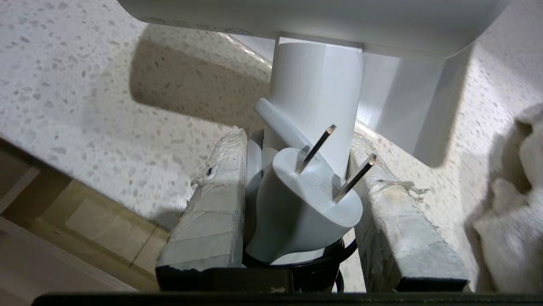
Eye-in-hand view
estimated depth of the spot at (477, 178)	24 centimetres.
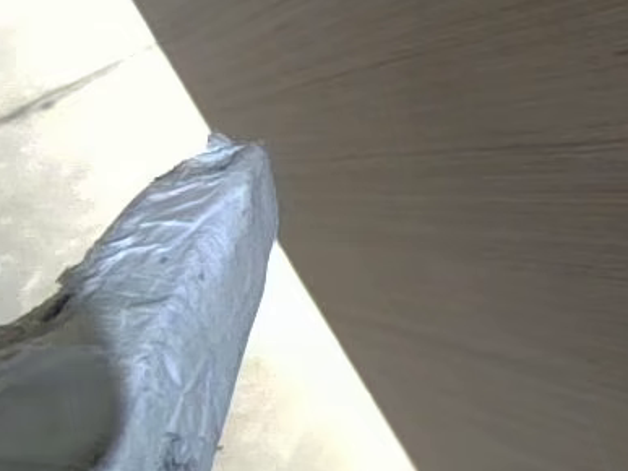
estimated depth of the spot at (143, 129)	49 centimetres.
